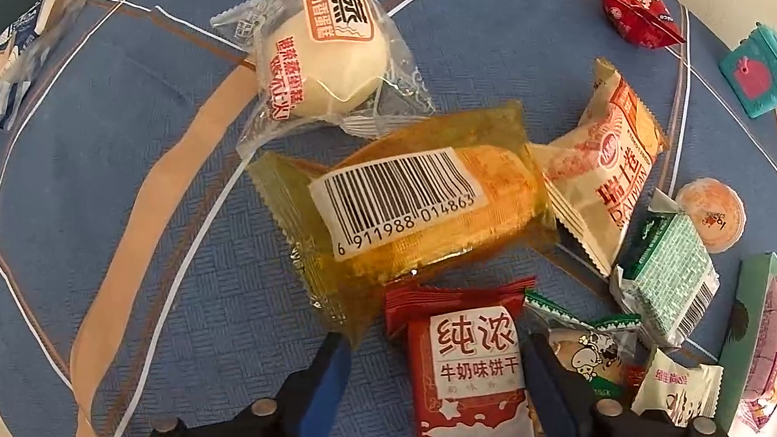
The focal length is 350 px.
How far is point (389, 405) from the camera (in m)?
0.13
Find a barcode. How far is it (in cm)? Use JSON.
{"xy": [372, 203], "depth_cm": 10.1}
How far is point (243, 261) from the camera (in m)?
0.13
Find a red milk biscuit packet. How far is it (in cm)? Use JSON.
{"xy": [470, 402], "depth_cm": 10.4}
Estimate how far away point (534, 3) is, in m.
0.18
